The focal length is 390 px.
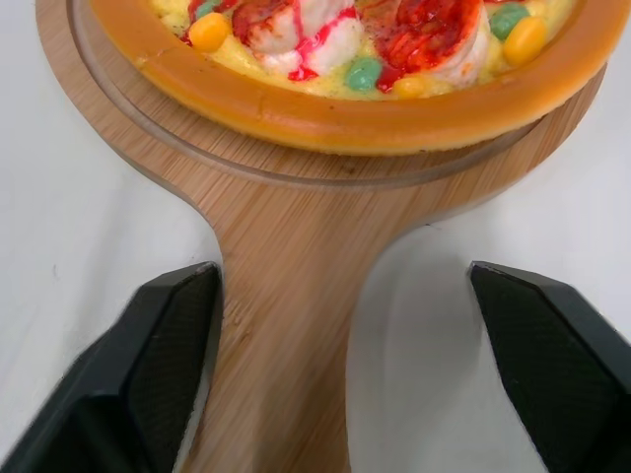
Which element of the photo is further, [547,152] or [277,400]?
[547,152]

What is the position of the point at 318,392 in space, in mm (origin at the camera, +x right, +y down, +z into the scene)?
(1, 36, 89)

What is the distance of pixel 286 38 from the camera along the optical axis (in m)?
0.093

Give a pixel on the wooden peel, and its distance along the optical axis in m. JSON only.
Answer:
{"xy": [286, 325], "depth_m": 0.094}

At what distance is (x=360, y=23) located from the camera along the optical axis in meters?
0.100

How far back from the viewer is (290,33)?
0.092 meters

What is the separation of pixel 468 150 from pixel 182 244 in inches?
3.44

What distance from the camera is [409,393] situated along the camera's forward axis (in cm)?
9.9

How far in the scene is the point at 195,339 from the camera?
90 millimetres

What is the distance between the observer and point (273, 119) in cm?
9.0

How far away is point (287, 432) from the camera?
0.281 feet

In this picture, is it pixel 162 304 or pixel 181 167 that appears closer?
pixel 162 304

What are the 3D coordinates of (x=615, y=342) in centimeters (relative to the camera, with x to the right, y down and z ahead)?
(4.9, 1.7, 6.2)

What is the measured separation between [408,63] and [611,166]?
3.35 inches

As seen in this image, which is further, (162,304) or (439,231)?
(439,231)

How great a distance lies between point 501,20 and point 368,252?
0.246ft

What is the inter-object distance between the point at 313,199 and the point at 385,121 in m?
0.028

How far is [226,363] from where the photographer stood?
90 millimetres
